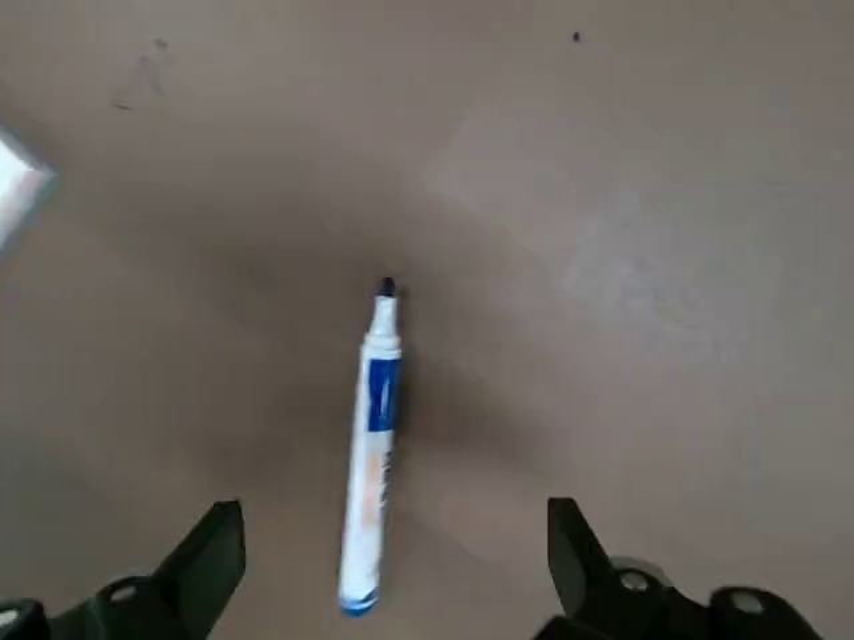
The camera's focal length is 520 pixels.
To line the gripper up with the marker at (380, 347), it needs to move 10 millimetres to the left.
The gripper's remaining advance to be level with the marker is 43 millimetres.
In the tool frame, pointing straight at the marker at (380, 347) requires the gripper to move up.
